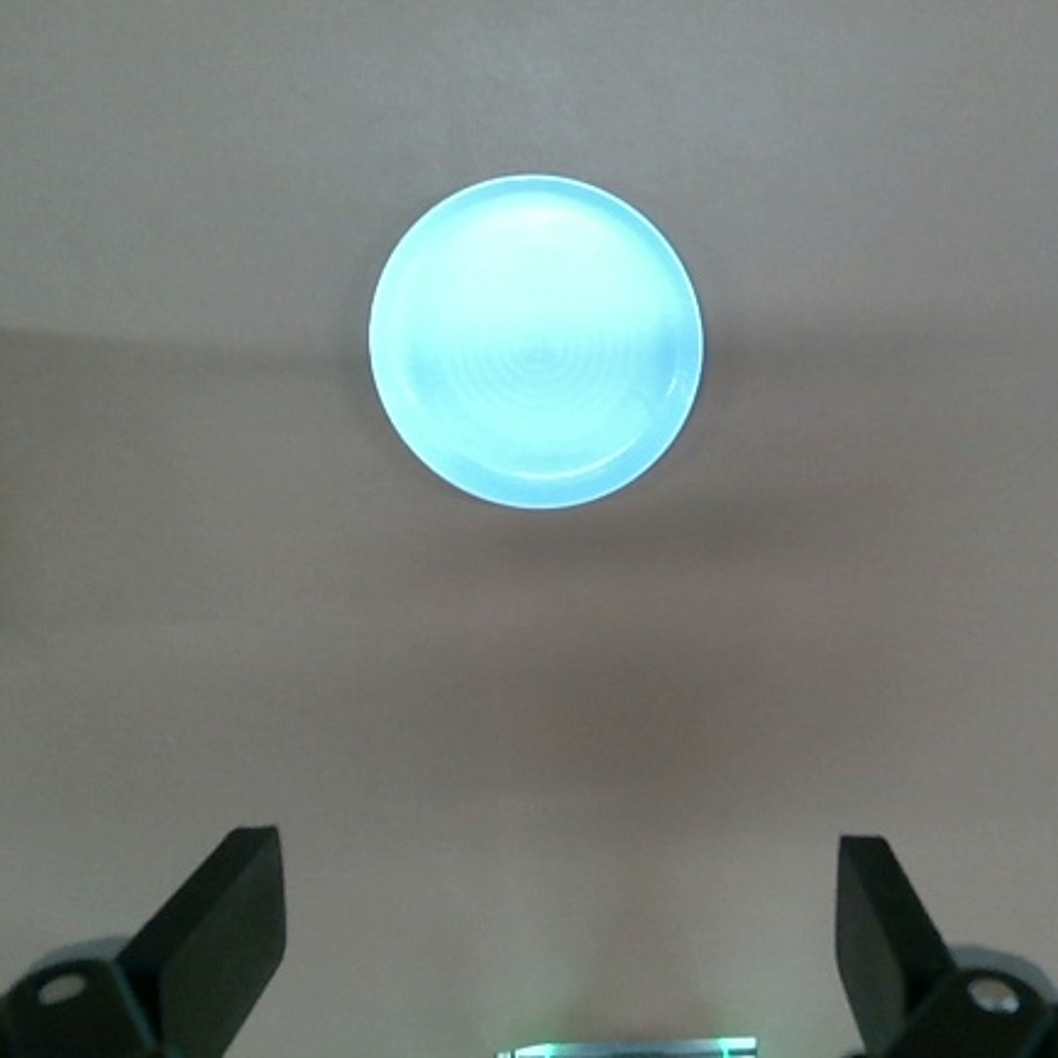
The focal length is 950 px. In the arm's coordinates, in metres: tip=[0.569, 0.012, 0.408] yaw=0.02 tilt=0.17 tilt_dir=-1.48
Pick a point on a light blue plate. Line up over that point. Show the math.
Light blue plate: at (536, 321)
Where the gripper would land: (596, 421)
Gap right in the picture: about -0.033 m
Gap up in the picture: about 0.059 m
Picture right, in the arm's axes = (cos(yaw), sin(yaw)) = (cos(0.02), sin(0.02)) = (1.000, 0.020)
Picture up, in the arm's axes = (-sin(yaw), cos(yaw)) = (-0.020, 1.000)
Move = gap right * picture right + gap up * picture up = -0.033 * (1.000, 0.020) + 0.059 * (-0.020, 1.000) = (-0.034, 0.058) m
New position = tip + move = (0.569, 0.012) + (-0.034, 0.058) = (0.535, 0.070) m
Distance to move = sqrt((-0.034)^2 + 0.058^2) = 0.067 m
Lined up before the move (within 0.02 m)? 0.067 >= 0.02, so no
